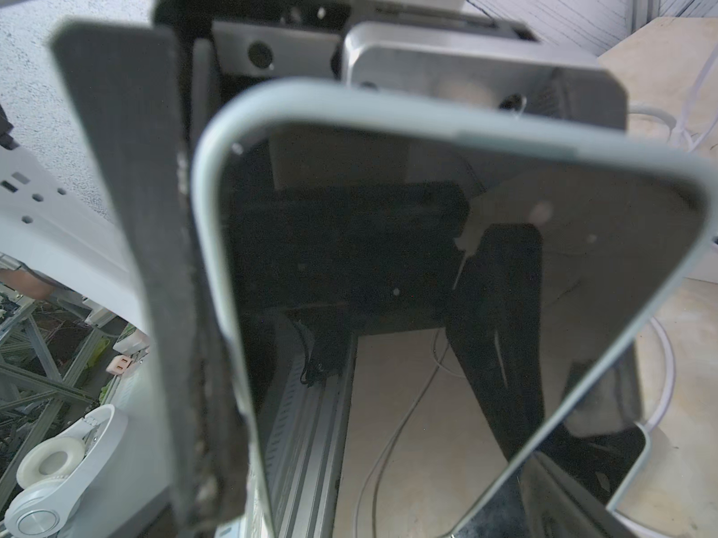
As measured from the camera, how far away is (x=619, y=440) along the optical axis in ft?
0.636

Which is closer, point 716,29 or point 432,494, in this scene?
point 432,494

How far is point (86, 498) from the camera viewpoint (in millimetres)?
516

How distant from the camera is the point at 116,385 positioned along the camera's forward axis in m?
0.721

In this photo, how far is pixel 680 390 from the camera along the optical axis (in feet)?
0.652

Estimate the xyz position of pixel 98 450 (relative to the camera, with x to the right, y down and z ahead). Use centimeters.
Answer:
(-43.4, 28.3, 51.5)

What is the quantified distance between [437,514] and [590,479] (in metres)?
0.116

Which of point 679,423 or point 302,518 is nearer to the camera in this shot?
point 679,423

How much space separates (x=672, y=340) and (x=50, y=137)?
2.536ft

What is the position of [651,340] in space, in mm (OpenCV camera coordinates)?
(234, 53, 225)

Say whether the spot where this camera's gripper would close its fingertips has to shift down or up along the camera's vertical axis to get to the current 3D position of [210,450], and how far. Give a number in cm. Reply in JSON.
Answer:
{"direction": "up", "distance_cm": 2.9}

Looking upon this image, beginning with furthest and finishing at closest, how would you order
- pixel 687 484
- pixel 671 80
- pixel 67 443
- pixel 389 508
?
1. pixel 67 443
2. pixel 671 80
3. pixel 389 508
4. pixel 687 484

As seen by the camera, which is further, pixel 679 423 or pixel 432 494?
pixel 432 494

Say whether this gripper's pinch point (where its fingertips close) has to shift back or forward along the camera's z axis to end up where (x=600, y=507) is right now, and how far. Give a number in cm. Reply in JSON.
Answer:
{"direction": "back", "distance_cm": 2.8}

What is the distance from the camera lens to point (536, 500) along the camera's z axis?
79 mm

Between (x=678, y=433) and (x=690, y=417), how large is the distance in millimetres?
14

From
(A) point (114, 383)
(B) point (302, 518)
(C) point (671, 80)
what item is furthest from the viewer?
(A) point (114, 383)

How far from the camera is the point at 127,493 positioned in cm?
46.7

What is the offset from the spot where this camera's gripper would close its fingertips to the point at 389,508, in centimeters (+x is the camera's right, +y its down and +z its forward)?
(1.7, 14.2, 16.4)

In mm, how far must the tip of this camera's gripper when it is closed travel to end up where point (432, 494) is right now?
203

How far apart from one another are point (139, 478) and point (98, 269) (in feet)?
1.250

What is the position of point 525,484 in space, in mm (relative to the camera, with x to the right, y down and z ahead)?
(50, 60, 85)

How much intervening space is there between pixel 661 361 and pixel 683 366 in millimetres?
12

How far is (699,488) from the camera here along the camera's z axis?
6.64 inches

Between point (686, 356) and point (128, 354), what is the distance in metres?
0.976

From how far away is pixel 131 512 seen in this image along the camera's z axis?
0.437 meters

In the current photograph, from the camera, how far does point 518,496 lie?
0.208m
